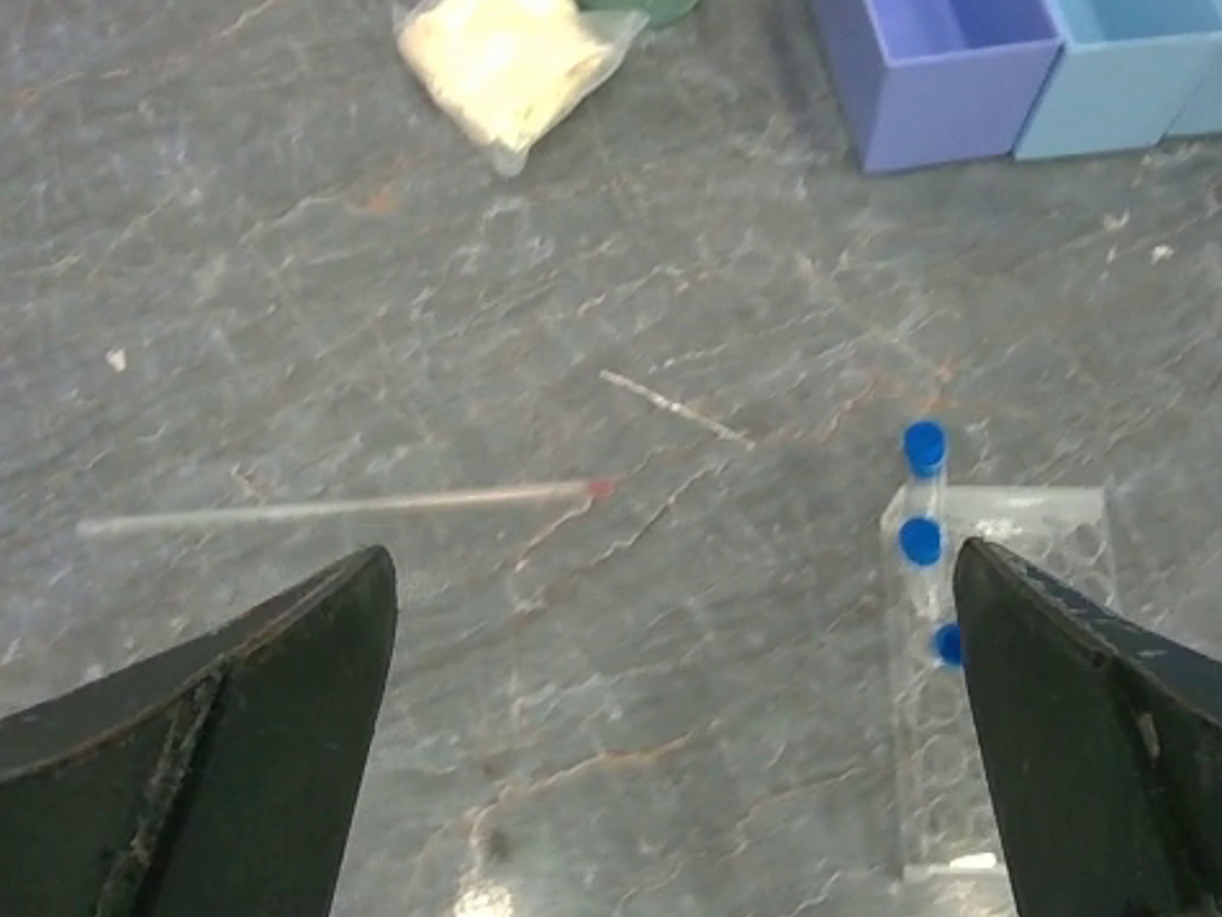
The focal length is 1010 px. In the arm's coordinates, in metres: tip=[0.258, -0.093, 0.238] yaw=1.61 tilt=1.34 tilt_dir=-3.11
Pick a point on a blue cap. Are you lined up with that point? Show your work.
Blue cap: at (925, 443)
Where the gripper would land if lowered straight down: (668, 784)
Error right in the picture ≈ 0.080 m
Error up in the picture ≈ 0.091 m
Picture right, in the arm's axes = (cos(yaw), sin(yaw)) = (cos(1.61), sin(1.61)) = (-0.039, 0.999)
Picture up, in the arm's axes = (-sin(yaw), cos(yaw)) = (-0.999, -0.039)
Move = error right × picture right + error up × picture up = 0.080 × (-0.039, 0.999) + 0.091 × (-0.999, -0.039) = (-0.094, 0.076) m
Goal = tip + move = (0.258, -0.093) + (-0.094, 0.076) = (0.164, -0.017) m
Length of the move = √((-0.094)² + 0.076²) = 0.121 m
Lined up (within 0.02 m)? 0.121 ≥ 0.02, so no
